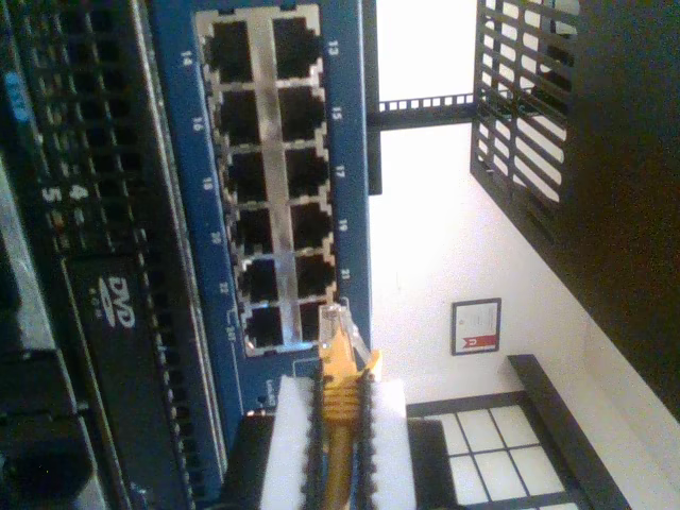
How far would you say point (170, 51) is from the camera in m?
0.13

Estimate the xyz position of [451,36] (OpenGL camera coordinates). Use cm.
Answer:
(42.1, 88.1, -265.6)

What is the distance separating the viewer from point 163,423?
16.6 cm

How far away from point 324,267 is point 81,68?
72mm

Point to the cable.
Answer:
(338,398)

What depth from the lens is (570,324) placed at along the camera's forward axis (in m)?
3.97

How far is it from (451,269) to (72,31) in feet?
11.25

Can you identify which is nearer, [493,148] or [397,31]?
[493,148]

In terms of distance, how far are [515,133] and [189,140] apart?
0.38 m

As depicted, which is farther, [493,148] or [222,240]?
[493,148]

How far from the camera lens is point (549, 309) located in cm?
378.8

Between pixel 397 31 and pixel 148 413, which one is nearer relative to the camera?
pixel 148 413

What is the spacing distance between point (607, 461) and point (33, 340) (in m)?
3.85

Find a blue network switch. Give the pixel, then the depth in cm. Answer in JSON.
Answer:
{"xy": [351, 128], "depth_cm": 14.8}

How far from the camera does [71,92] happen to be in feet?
0.41

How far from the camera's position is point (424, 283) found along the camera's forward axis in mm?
3515

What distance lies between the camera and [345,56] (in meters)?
0.14

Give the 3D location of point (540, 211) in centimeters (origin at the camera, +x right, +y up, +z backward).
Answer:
(13.3, 2.8, -44.8)

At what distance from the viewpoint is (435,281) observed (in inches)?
138.68
